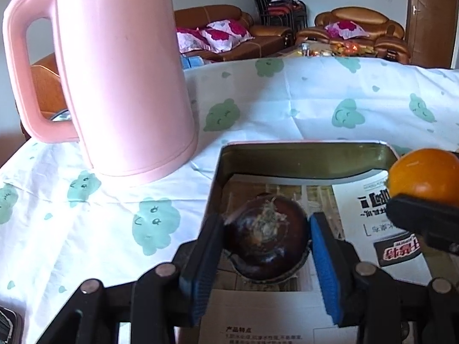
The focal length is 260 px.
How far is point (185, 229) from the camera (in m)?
0.20
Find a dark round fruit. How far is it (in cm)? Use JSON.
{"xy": [267, 234], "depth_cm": 10.9}
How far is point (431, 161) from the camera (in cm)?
10.1
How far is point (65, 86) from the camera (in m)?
0.19
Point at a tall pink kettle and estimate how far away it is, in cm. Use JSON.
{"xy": [108, 10], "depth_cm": 16.1}
